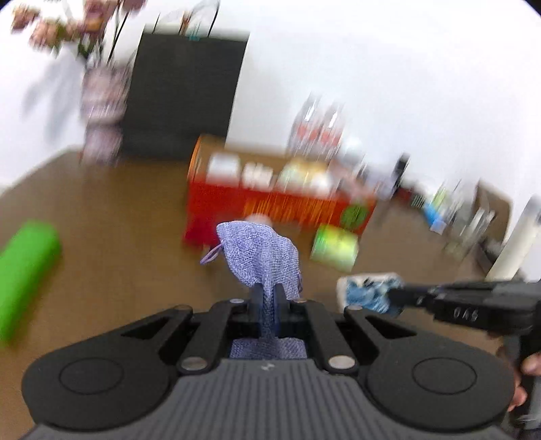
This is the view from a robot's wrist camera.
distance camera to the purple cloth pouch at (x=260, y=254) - 14.8 centimeters
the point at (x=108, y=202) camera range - 36.0 centimeters
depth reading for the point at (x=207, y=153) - 54.6 centimeters
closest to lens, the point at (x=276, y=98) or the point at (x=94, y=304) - the point at (x=94, y=304)
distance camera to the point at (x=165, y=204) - 39.6 centimeters
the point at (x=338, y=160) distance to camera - 68.4 centimeters
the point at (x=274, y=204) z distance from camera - 39.4 centimeters
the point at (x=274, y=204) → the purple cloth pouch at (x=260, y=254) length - 25.2 centimeters
